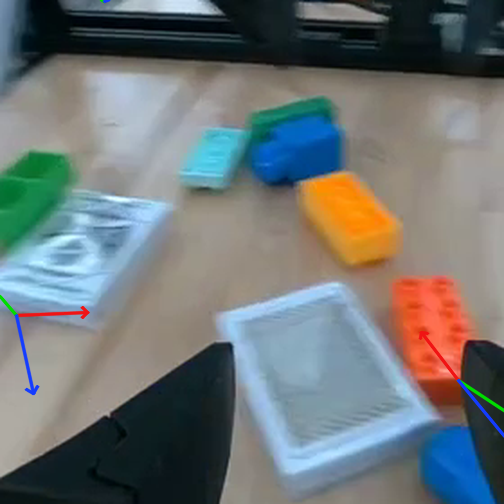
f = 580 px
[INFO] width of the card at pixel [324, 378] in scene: 3 inches
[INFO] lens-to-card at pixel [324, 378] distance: 10 inches
